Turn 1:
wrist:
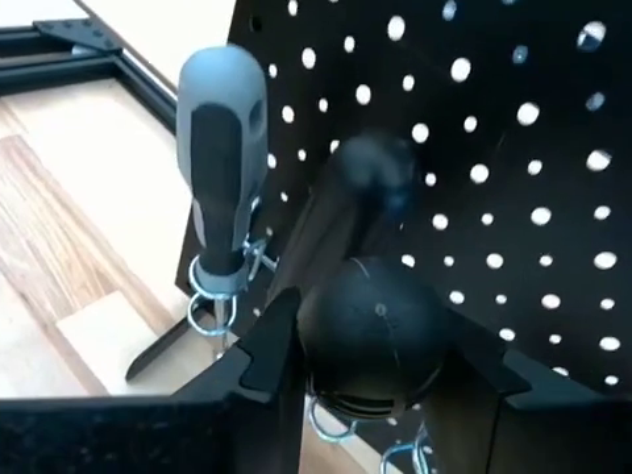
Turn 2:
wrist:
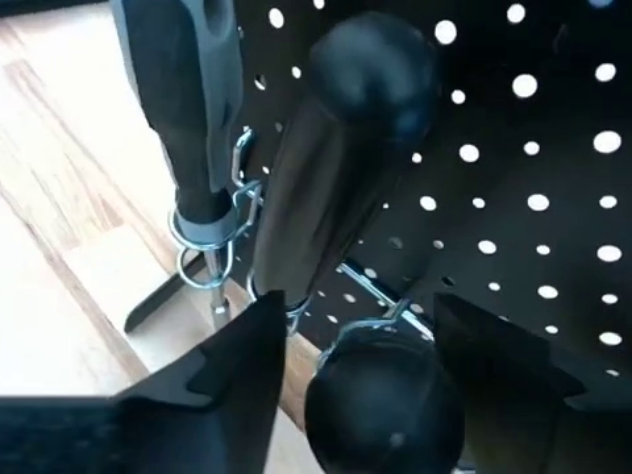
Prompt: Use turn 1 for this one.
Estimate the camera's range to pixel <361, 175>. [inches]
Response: about 5.0 inches

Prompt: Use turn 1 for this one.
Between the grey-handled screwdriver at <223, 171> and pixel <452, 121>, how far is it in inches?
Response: about 3.0 inches

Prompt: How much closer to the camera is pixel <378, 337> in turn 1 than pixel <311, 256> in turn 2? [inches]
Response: 2.0 inches

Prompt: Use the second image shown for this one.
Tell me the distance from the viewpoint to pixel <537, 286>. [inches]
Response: about 5.7 inches

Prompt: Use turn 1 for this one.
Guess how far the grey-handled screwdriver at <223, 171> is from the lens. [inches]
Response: about 5.2 inches

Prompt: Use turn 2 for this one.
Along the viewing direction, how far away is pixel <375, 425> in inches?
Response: about 3.1 inches

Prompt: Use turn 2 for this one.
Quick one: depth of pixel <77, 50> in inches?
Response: about 14.6 inches

